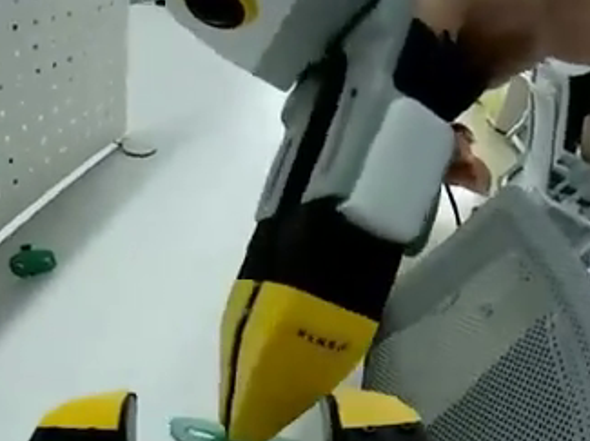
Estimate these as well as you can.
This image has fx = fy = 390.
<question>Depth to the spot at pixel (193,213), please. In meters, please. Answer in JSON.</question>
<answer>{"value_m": 0.414}</answer>
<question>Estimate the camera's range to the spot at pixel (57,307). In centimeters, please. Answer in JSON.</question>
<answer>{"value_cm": 27.2}</answer>
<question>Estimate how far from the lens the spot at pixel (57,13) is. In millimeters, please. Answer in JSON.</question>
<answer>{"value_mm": 282}</answer>
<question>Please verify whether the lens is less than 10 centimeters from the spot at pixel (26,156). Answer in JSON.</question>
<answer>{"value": false}</answer>
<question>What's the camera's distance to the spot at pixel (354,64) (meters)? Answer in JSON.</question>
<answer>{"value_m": 0.102}</answer>
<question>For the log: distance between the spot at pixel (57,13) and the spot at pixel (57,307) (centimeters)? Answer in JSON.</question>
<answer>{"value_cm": 28.3}</answer>
